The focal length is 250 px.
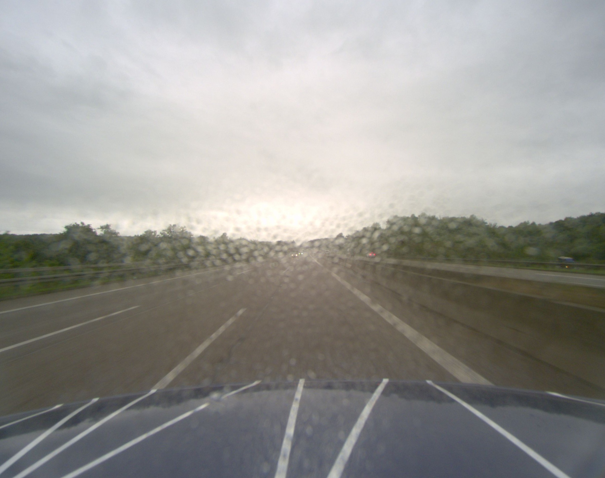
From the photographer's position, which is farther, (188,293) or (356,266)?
(356,266)

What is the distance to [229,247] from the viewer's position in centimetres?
6075

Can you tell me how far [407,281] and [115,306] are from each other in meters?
9.96

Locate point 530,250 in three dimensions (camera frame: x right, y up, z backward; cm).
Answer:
(7350, -387, -7970)

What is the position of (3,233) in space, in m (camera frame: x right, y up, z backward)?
(-23.83, 0.42, -19.73)

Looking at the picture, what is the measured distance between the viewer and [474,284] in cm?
710

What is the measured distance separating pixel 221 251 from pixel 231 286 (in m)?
49.9

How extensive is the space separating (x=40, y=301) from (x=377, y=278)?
47.3 ft

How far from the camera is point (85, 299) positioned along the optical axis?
33.8ft

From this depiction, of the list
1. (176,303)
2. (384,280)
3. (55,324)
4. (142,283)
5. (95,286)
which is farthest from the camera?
(142,283)

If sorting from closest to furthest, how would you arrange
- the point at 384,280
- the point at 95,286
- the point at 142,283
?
1. the point at 384,280
2. the point at 95,286
3. the point at 142,283

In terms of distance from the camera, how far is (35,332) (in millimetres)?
5826

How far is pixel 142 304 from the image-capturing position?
8847 millimetres

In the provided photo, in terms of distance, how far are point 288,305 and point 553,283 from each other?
565 inches

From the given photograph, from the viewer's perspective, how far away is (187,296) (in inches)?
397

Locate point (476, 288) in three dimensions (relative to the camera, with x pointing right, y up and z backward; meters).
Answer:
(5.00, -1.44, -7.04)

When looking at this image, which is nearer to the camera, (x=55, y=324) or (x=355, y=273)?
(x=55, y=324)

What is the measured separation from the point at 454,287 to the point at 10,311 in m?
14.8

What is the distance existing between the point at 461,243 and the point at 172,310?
7916cm

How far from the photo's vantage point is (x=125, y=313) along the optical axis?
7.39 metres

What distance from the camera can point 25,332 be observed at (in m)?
5.79

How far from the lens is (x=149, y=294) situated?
1094 centimetres

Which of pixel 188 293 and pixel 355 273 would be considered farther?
pixel 355 273
